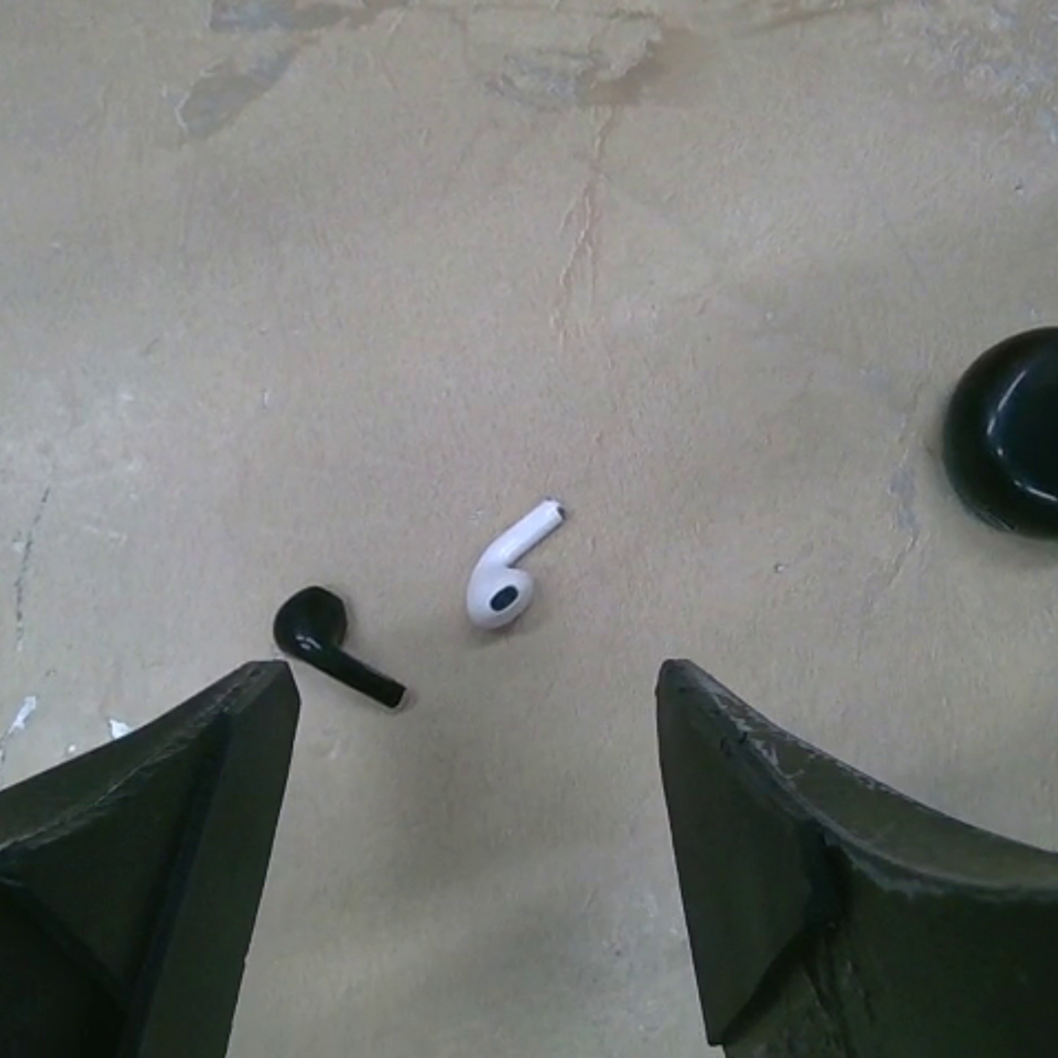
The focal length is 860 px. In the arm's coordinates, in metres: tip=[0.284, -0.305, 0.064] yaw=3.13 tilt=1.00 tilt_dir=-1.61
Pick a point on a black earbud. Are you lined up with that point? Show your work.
Black earbud: pixel (311, 622)
Spot straight below the gripper: (467, 681)
Gap right in the image ≈ -0.033 m
Gap up in the image ≈ 0.013 m
Image right, in the arm's axes = (cos(yaw), sin(yaw)) = (cos(3.13), sin(3.13)) = (-1.000, 0.012)
Image up, in the arm's axes = (-sin(yaw), cos(yaw)) = (-0.012, -1.000)
Move = gap right × image right + gap up × image up = -0.033 × (-1.000, 0.012) + 0.013 × (-0.012, -1.000) = (0.033, -0.013) m
New position = tip + move = (0.284, -0.305) + (0.033, -0.013) = (0.317, -0.318) m
Distance to move = √(0.033² + (-0.013)²) = 0.035 m
Lined up (within 0.02 m)? 0.035 ≥ 0.02, so no
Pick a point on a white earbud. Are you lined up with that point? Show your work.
White earbud: pixel (501, 589)
Spot straight below the gripper: (467, 681)
Gap right in the image ≈ 0.007 m
Gap up in the image ≈ 0.019 m
Image right, in the arm's axes = (cos(yaw), sin(yaw)) = (cos(3.13), sin(3.13)) = (-1.000, 0.012)
Image up, in the arm's axes = (-sin(yaw), cos(yaw)) = (-0.012, -1.000)
Move = gap right × image right + gap up × image up = 0.007 × (-1.000, 0.012) + 0.019 × (-0.012, -1.000) = (-0.007, -0.019) m
New position = tip + move = (0.284, -0.305) + (-0.007, -0.019) = (0.277, -0.324) m
Distance to move = √((-0.007)² + (-0.019)²) = 0.02025 m
Lined up (within 0.02 m)? 0.02025 ≥ 0.02, so no
